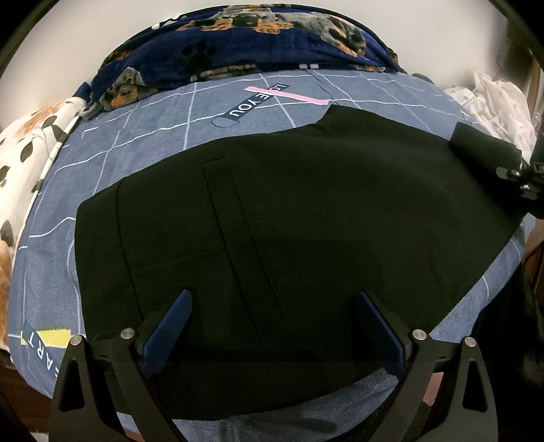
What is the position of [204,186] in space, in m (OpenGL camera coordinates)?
(-0.044, 0.028, -0.128)

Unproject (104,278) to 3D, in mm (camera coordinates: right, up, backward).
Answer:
(-107, -32, -99)

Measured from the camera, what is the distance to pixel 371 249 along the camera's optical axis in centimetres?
12.4

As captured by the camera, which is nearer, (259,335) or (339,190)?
(259,335)

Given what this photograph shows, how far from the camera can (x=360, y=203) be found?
0.446 feet

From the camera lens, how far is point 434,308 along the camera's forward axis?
10.6cm

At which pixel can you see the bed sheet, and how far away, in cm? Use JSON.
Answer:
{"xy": [136, 136], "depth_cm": 22.3}

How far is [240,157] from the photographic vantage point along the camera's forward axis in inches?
5.41

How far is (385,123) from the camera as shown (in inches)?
7.95

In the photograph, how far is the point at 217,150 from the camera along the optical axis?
138 mm

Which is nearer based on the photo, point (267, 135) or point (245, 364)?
point (245, 364)

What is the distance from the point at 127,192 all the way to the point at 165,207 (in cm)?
3.6

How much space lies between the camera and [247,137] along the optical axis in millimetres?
146

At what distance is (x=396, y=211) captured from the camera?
0.136 m

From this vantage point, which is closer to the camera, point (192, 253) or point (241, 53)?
point (192, 253)

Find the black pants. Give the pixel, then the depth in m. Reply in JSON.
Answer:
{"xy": [306, 211], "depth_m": 0.130}

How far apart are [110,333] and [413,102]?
1.836 feet

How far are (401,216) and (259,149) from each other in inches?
4.58

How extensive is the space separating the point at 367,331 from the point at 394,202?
98 mm
